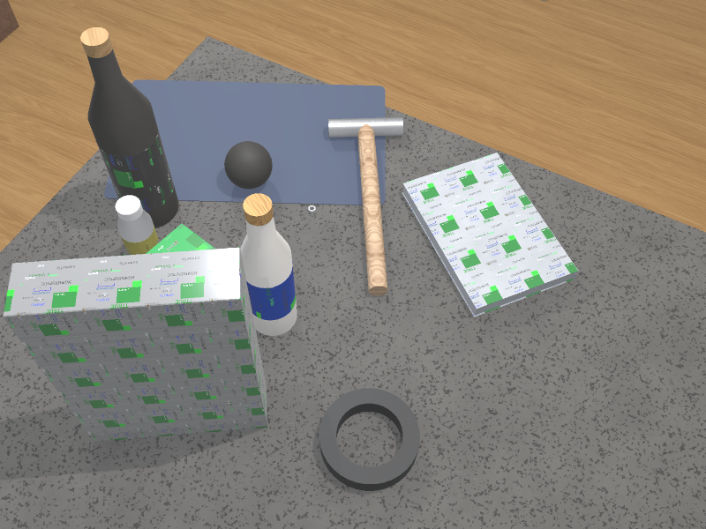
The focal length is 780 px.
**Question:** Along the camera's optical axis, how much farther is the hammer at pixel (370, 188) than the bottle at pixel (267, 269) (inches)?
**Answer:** Compared with the bottle at pixel (267, 269), the hammer at pixel (370, 188) is farther from the lens by 8.7 inches.

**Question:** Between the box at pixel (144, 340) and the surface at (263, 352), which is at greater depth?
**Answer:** In terms of distance to the camera, between the box at pixel (144, 340) and the surface at (263, 352) the larger belongs to the surface at (263, 352).

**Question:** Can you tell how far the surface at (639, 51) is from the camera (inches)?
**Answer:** Along the camera's viewing axis, the surface at (639, 51) is 96.1 inches out.

